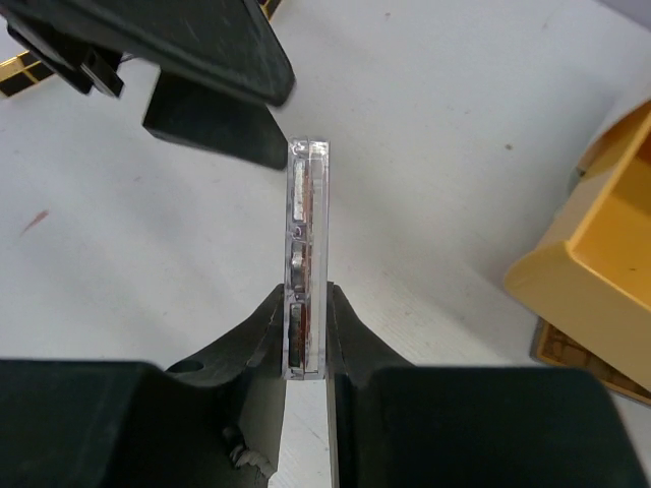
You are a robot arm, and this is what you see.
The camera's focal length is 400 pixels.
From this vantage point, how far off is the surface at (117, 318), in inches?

The surface at (117, 318) sits about 14 in away.

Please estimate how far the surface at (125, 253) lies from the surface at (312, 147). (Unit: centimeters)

About 33 cm.

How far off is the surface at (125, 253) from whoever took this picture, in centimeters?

It's about 38 cm away.

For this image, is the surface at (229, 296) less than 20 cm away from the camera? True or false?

False.

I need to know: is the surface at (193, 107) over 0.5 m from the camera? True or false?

False.

